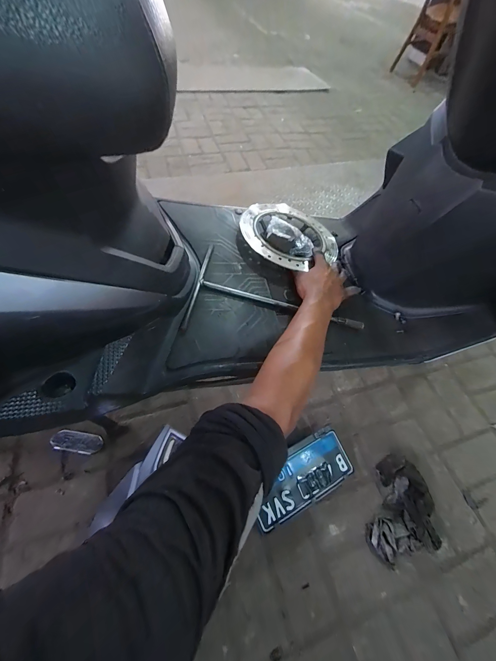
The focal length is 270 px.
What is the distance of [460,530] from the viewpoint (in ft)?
2.046

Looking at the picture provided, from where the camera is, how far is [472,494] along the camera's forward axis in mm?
679

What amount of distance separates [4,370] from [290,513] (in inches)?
24.37

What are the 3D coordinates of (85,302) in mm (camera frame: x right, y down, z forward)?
(-173, -30, 285)

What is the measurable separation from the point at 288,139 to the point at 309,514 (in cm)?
201.2

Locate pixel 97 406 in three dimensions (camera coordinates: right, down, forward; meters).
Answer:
(-0.181, 0.091, 0.323)

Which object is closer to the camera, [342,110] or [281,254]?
[281,254]

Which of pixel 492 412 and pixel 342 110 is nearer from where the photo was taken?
pixel 492 412

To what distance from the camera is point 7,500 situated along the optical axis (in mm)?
604

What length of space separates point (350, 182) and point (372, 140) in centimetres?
77.7

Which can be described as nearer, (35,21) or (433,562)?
(35,21)

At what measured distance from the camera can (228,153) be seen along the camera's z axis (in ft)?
5.198

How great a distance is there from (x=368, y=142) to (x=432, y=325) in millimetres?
1997

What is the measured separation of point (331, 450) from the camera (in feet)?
2.284

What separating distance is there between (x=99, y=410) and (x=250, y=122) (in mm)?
2097

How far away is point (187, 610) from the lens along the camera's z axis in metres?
0.159

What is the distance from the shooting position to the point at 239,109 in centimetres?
193.5

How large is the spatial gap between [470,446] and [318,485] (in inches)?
18.29

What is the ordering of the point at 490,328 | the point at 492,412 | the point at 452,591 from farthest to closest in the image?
1. the point at 492,412
2. the point at 452,591
3. the point at 490,328

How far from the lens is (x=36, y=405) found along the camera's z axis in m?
0.294

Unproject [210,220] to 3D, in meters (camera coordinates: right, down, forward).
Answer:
(-0.079, -0.228, 0.558)

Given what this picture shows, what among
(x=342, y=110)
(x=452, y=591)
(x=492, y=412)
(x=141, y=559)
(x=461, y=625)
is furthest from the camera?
(x=342, y=110)

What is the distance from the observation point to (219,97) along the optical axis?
1.966 m
